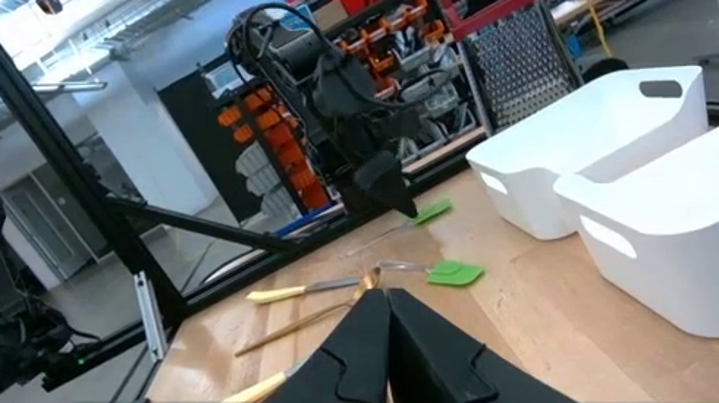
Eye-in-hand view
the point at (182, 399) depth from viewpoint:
52.7 cm
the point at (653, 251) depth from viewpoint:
27.4 cm
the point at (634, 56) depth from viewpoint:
384.0 cm
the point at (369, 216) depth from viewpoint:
77.5 cm
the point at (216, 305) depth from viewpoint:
75.6 cm
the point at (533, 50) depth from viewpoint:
61.8 cm
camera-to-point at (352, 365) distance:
6.7 cm
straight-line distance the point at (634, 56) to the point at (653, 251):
423.4 cm
